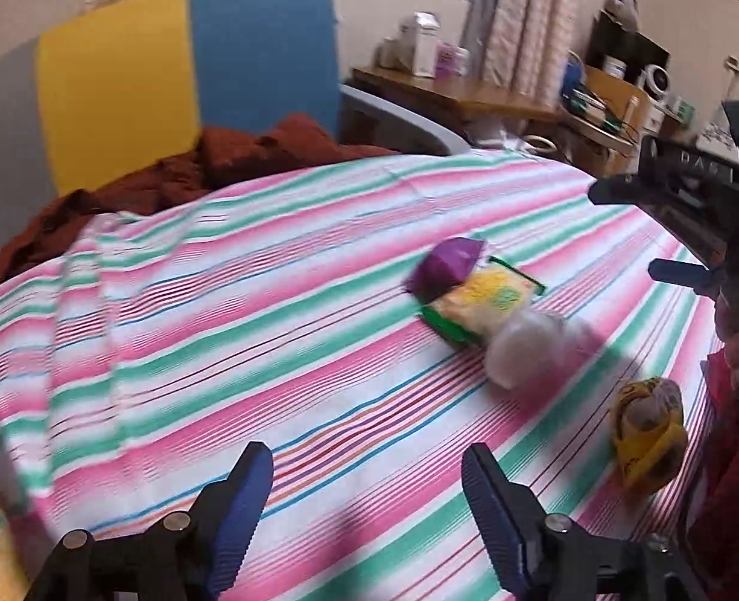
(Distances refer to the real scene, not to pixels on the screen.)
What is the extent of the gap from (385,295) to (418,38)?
3.566ft

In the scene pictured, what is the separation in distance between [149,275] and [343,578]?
0.279 meters

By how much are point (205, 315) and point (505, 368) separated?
0.709 ft

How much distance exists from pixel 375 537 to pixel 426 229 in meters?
0.293

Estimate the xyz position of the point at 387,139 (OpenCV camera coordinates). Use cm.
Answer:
(4.3, -38.6, 82.8)

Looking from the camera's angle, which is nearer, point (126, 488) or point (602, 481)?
point (126, 488)

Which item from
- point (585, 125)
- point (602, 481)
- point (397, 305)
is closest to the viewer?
point (602, 481)

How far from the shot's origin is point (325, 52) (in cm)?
81.4

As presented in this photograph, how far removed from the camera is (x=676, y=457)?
15.2cm

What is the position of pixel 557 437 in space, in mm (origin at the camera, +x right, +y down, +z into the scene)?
(124, 86, 209)

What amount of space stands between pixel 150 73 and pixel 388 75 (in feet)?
2.365

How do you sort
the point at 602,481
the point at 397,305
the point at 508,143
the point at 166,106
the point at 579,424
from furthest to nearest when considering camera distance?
1. the point at 508,143
2. the point at 166,106
3. the point at 397,305
4. the point at 579,424
5. the point at 602,481

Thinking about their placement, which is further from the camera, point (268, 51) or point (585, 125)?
point (585, 125)

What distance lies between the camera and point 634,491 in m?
0.173

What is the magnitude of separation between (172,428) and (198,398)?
0.026m

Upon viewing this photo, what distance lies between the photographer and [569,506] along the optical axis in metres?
0.172

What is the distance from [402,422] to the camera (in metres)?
0.212

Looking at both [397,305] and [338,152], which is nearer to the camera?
[397,305]

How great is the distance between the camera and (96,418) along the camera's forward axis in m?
0.181

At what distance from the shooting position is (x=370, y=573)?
0.143 metres

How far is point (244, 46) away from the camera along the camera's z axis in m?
0.705

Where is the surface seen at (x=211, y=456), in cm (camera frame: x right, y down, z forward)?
(-8.9, 8.5, 18.0)

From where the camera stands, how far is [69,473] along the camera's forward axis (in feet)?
0.490
